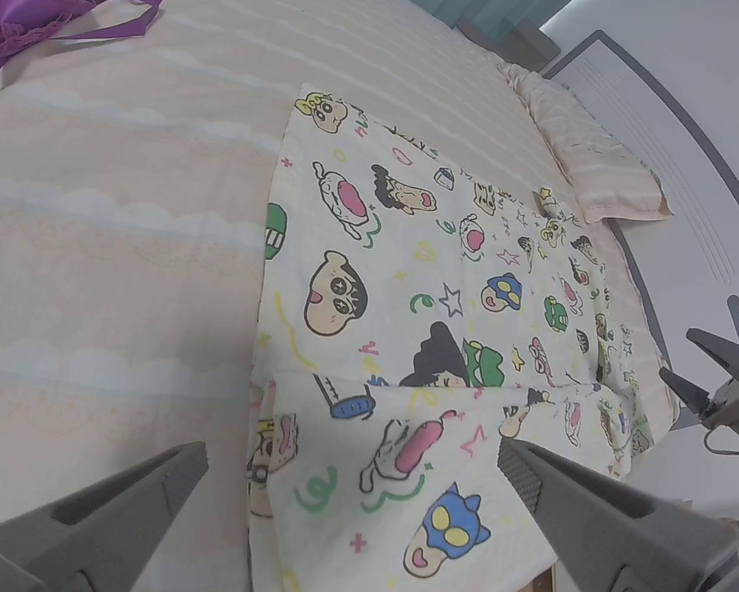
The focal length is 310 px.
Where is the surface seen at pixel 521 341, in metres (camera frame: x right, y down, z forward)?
(0.138, 0.041, 0.264)

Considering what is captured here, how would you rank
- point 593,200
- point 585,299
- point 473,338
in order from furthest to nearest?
point 593,200, point 585,299, point 473,338

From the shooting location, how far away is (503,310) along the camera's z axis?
261 millimetres

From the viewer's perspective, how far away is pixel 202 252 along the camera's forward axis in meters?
0.138

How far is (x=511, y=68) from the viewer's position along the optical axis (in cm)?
87.5

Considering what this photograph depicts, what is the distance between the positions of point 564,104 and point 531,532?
119.6 centimetres

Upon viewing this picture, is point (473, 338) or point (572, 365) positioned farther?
point (572, 365)

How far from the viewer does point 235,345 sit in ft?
0.430

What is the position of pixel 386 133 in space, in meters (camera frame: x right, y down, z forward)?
(0.017, -0.151, 0.268)

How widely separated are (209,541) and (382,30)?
673 mm

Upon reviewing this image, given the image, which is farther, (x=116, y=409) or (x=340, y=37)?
(x=340, y=37)

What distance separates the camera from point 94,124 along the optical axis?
12.5 cm

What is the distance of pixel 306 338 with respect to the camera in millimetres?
147

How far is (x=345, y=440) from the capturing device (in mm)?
128

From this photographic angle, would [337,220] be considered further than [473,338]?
No

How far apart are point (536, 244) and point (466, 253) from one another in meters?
0.167

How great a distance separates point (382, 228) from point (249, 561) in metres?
0.203

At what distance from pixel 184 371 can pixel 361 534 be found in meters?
0.104

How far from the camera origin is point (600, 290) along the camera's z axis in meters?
0.423

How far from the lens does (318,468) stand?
0.378 ft

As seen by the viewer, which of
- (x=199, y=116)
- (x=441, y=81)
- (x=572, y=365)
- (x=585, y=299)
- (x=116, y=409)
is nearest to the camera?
(x=116, y=409)

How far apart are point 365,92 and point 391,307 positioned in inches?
9.73

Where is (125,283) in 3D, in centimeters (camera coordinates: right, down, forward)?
(-10.7, -0.5, 11.3)
